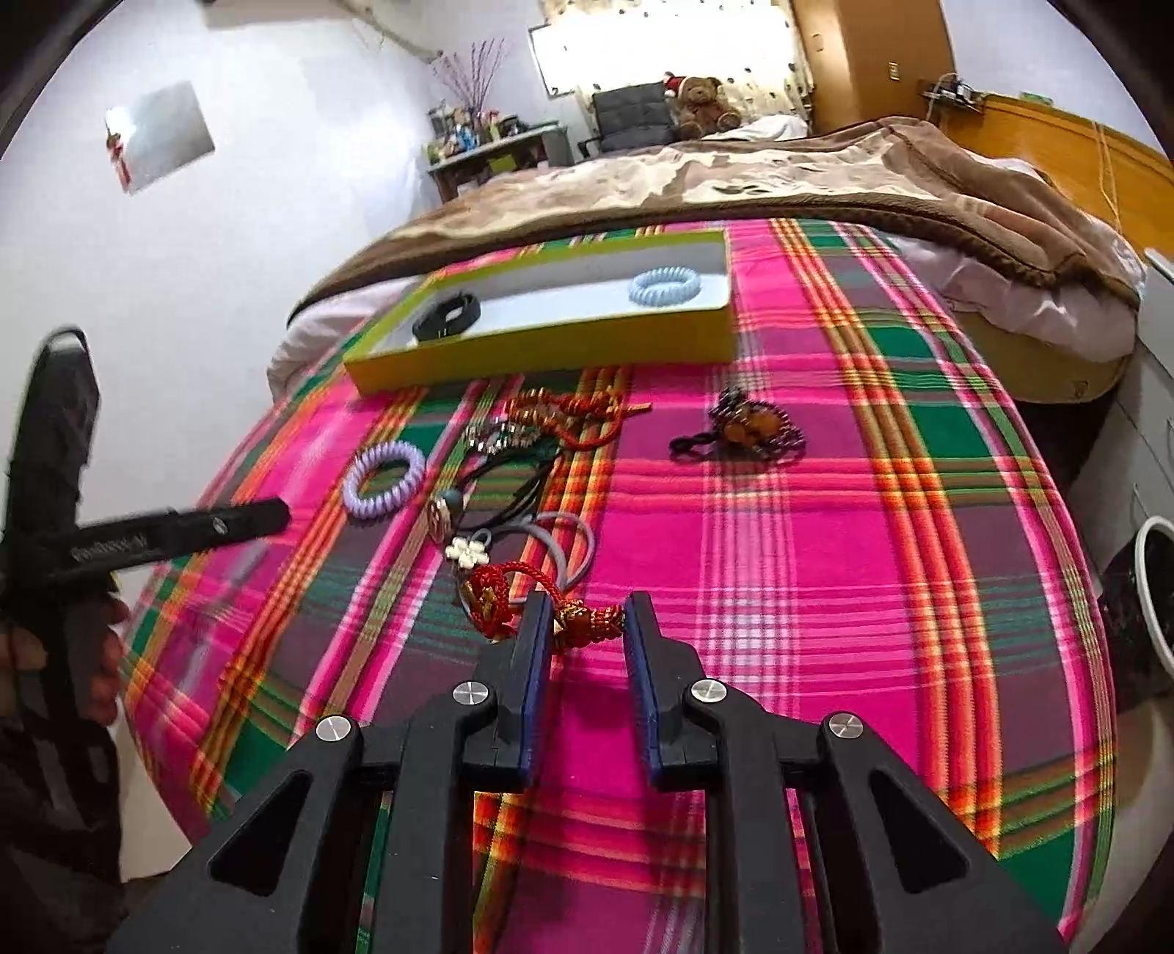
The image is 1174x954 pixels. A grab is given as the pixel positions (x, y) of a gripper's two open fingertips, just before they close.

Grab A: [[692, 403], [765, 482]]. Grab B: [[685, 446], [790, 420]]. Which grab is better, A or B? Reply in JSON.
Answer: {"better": "A", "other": "slips"}

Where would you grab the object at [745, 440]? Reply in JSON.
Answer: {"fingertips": [[712, 405], [768, 466]]}

